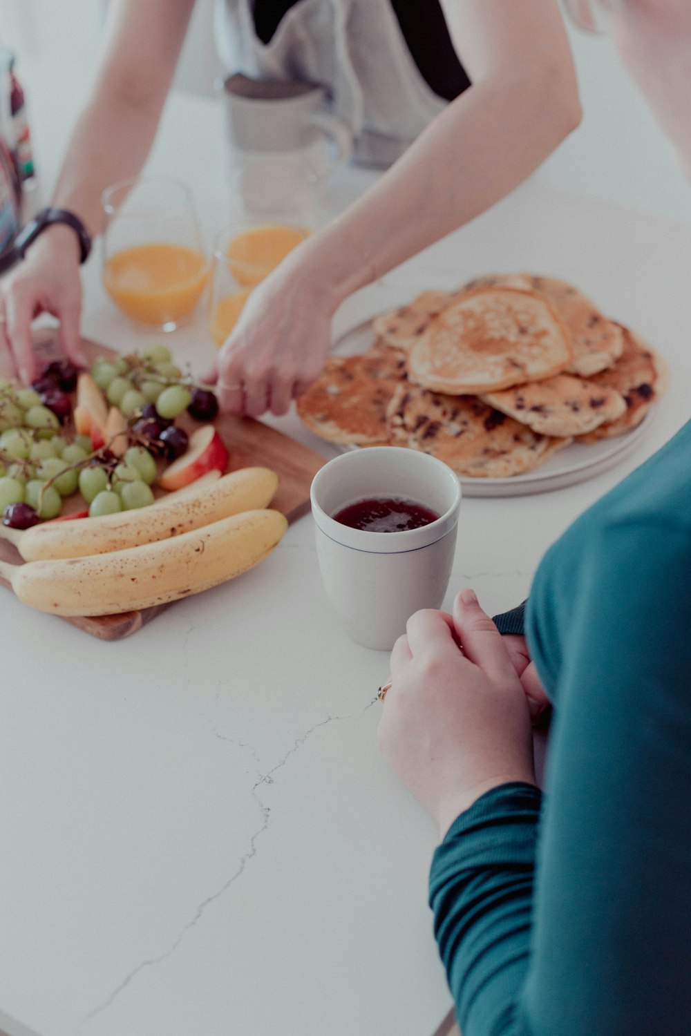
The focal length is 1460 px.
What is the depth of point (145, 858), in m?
0.78
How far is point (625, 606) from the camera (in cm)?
61.0
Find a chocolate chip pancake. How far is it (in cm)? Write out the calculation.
Location: (465, 434)
Edges: (388, 409), (546, 459)
Span in the image = √((546 - 388)² + (459 - 409)²) = 166 px
Real span ≈ 11.3 cm
Depth = focal length × real span / span in the image = 1460 × 11.3 / 166 = 99.4 cm
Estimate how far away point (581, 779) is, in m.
0.63
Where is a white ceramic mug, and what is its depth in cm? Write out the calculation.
Location: (383, 559)
Edges: (377, 648), (390, 447)
Span in the image = √((390 - 377)² + (648 - 447)²) = 201 px
Real span ≈ 11.8 cm
Depth = focal length × real span / span in the image = 1460 × 11.8 / 201 = 85.7 cm
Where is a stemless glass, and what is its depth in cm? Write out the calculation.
Location: (153, 251)
Edges: (141, 177), (165, 331)
Span in the image = √((165 - 141)² + (331 - 177)²) = 156 px
Real span ≈ 12.2 cm
Depth = focal length × real span / span in the image = 1460 × 12.2 / 156 = 114.2 cm
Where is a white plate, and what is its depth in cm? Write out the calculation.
Location: (543, 476)
Edges: (335, 348), (599, 472)
Span in the image = √((599 - 335)² + (472 - 348)²) = 292 px
Real span ≈ 19.7 cm
Depth = focal length × real span / span in the image = 1460 × 19.7 / 292 = 98.5 cm
